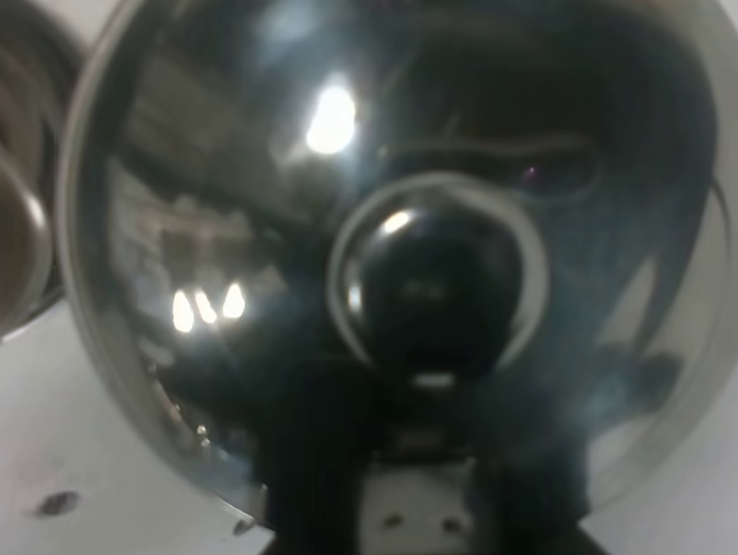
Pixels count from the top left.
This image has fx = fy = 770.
Can you see whether the point at (702, 533) or the point at (107, 440) is farther from the camera?
The point at (702, 533)
Is the camera closer to the point at (37, 498) than to the point at (66, 59)?
No
Please report the distance between the lens and the point at (55, 19). I need it in meters.
About 0.182 m
From the camera, how far is the point at (204, 510) (meters)?
About 0.298 m
What's the as-the-crow-flies distance from the point at (66, 59) to the point at (107, 440) (meters)?
About 0.126 m
Guess how far the point at (165, 519) is from the lens. I need it in meters.
About 0.290 m
